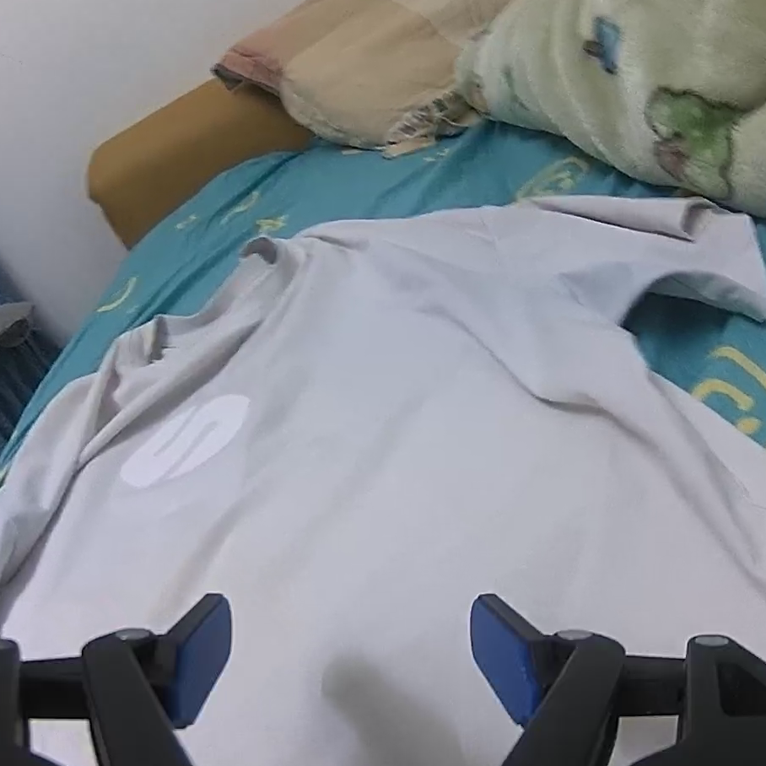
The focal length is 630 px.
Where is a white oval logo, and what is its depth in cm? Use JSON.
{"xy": [187, 442], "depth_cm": 38.6}
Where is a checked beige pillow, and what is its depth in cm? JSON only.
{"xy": [364, 45], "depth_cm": 72.7}
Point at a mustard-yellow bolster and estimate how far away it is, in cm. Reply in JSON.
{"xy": [187, 147], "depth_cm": 94.3}
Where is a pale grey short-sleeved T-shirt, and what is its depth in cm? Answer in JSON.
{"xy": [407, 442], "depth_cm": 30.1}
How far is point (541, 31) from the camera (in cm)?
41.4
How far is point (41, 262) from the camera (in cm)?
120.1
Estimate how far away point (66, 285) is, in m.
1.241
